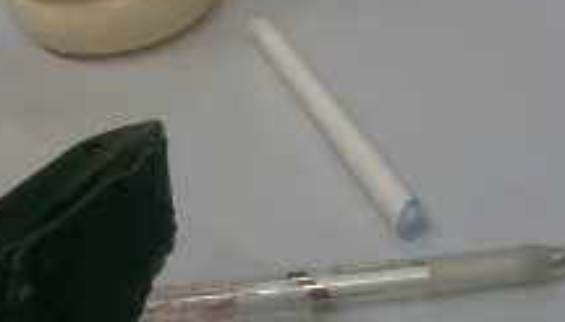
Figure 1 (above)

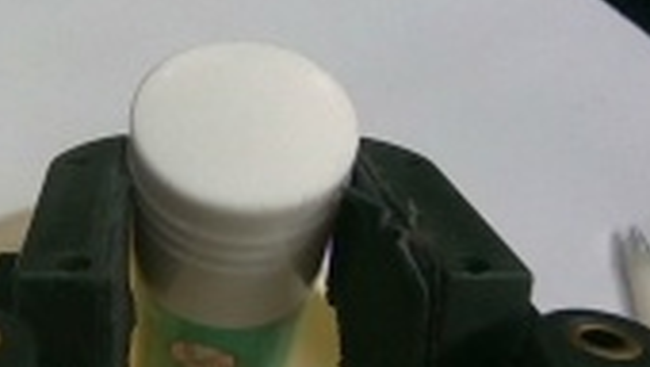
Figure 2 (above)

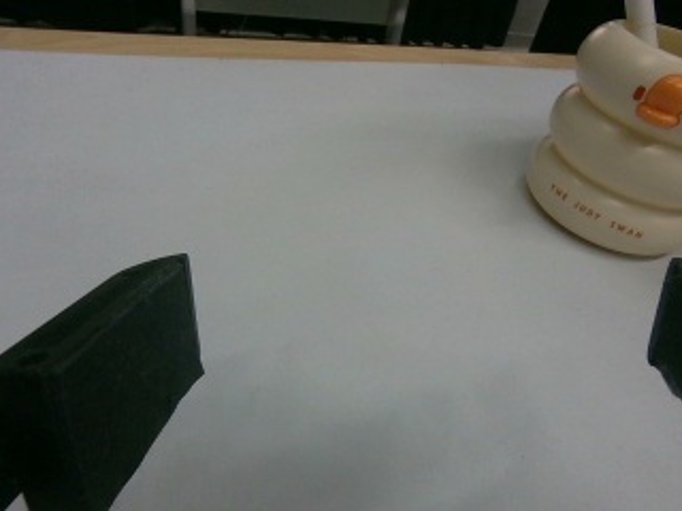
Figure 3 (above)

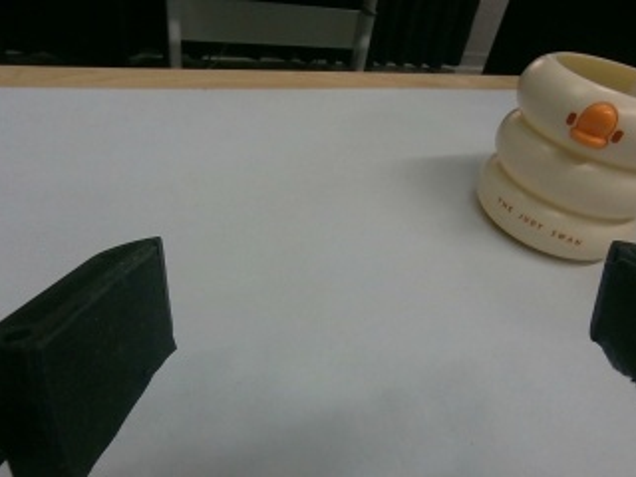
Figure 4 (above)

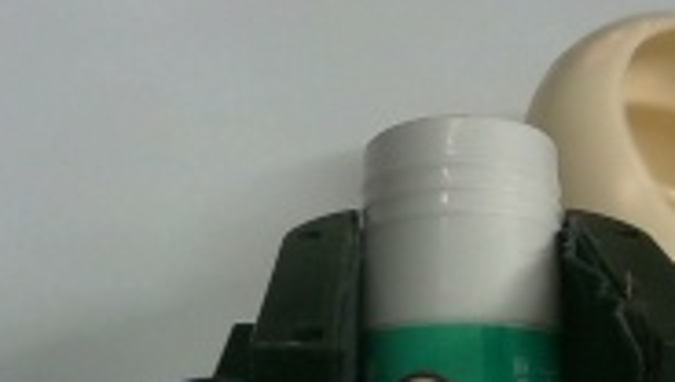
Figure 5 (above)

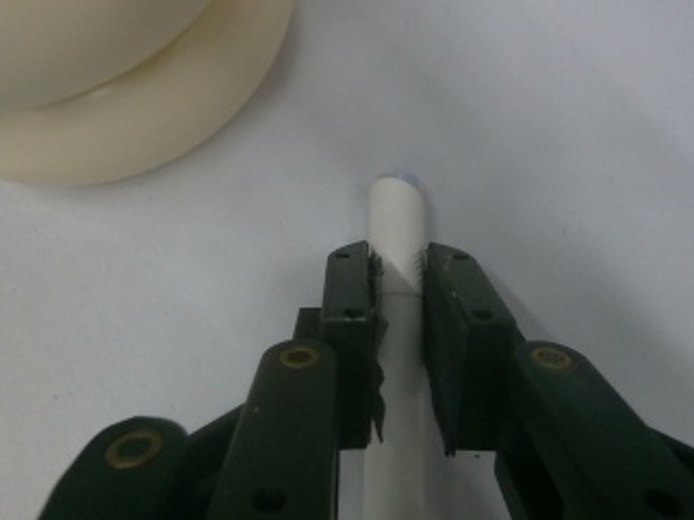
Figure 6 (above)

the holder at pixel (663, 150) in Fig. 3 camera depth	201 mm.
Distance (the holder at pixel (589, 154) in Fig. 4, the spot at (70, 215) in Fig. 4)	267 mm.
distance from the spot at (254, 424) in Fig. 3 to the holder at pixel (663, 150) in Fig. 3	210 mm.
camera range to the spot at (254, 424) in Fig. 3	148 mm.
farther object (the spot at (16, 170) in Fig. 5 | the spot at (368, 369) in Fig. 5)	The spot at (16, 170) in Fig. 5.
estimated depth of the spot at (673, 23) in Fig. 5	187 mm.
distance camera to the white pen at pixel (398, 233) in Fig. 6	94 mm.
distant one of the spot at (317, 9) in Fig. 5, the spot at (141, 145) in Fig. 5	The spot at (317, 9) in Fig. 5.
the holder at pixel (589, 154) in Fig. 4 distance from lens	213 mm.
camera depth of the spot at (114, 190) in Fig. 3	222 mm.
